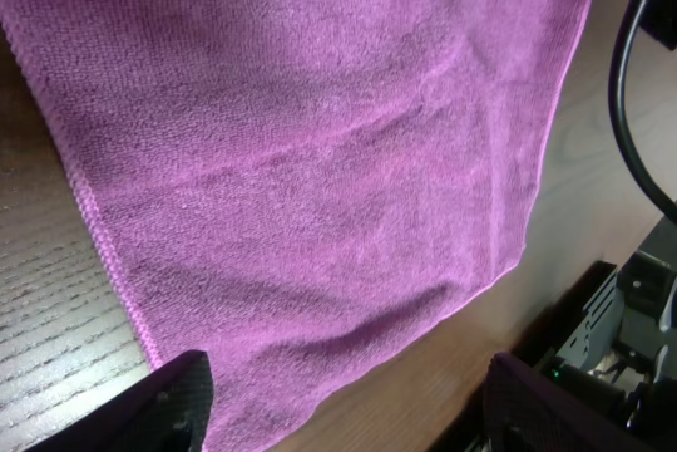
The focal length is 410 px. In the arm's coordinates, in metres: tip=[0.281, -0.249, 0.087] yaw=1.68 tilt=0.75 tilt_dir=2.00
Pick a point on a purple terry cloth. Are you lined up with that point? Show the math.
Purple terry cloth: at (300, 139)
Going straight down, the gripper lands at: (185, 265)
Offset right in the image ≈ 0.057 m
Offset up in the image ≈ 0.049 m
Image right, in the arm's axes = (cos(yaw), sin(yaw)) = (cos(1.68), sin(1.68)) = (-0.109, 0.994)
Image up, in the arm's axes = (-sin(yaw), cos(yaw)) = (-0.994, -0.109)
Move = offset right × image right + offset up × image up = 0.057 × (-0.109, 0.994) + 0.049 × (-0.994, -0.109) = (-0.055, 0.051) m
Goal = tip + move = (0.281, -0.249) + (-0.055, 0.051) = (0.226, -0.198) m
Length of the move = √((-0.055)² + 0.051²) = 0.075 m
Lined up (within 0.02 m)? 0.075 ≥ 0.02, so no
